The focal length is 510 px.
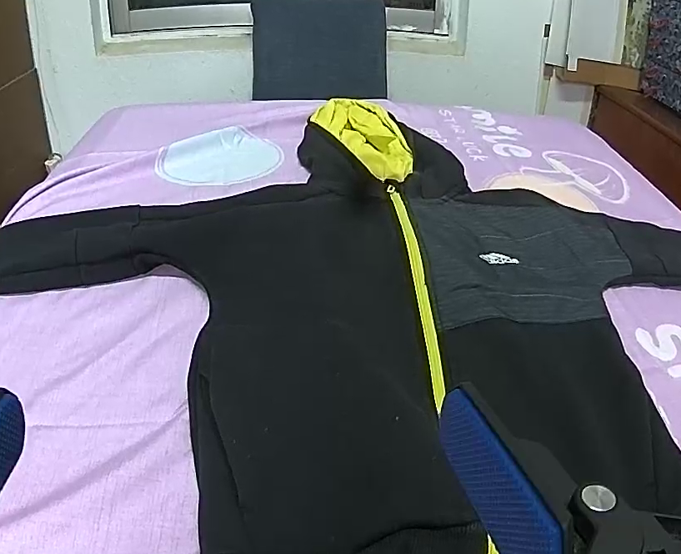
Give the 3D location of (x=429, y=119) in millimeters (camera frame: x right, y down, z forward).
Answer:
(150, -248, 795)

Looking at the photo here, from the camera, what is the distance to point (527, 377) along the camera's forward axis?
1.144ft

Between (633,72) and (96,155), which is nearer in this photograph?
(96,155)

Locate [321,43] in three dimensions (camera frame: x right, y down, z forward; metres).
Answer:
(-0.034, -0.650, 1.341)

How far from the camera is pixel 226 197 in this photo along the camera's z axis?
1.729ft

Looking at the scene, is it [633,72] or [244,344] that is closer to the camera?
[244,344]

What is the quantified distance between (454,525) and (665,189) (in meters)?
1.345

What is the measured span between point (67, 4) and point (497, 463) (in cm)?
163.1

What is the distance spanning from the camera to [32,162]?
133.0 cm

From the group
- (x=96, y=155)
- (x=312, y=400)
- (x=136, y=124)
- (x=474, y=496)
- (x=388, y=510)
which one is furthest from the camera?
(x=136, y=124)

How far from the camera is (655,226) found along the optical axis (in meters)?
0.556

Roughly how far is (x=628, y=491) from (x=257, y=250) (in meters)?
0.352

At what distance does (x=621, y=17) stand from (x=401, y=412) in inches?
63.53

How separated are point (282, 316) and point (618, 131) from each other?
1.458 m

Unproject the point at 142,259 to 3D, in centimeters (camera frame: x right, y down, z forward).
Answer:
(-17.2, -1.5, 42.3)

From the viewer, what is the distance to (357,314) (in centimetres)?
39.6

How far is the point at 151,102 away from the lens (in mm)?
1439

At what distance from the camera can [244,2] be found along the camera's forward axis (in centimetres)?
142.2

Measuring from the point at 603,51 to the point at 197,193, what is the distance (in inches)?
57.96

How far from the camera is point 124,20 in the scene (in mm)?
1383

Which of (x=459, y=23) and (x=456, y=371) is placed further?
(x=459, y=23)

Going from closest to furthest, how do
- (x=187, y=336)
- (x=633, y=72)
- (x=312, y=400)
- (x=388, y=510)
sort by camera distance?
(x=388, y=510)
(x=312, y=400)
(x=187, y=336)
(x=633, y=72)

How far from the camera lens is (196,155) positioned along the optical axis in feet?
2.032
